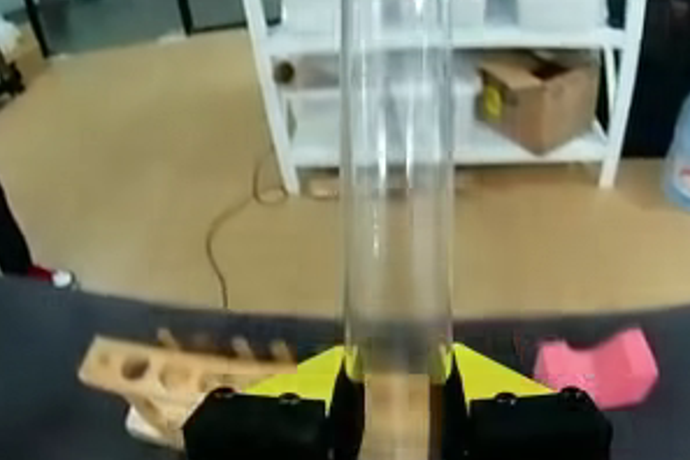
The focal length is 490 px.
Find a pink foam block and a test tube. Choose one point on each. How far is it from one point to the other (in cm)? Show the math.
Pink foam block: pixel (614, 372), depth ≈ 30.4 cm
Test tube: pixel (396, 31), depth ≈ 9.6 cm
Gap in the image plane ≈ 22.3 cm
Depth gap = 30.4 - 9.6 = 20.8 cm
Straight-line distance = √(gap in the image plane² + depth gap²) = √(22.3² + 20.8²) = 30.5 cm
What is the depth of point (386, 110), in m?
0.10
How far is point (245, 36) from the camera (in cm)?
310.4
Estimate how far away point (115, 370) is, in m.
0.26
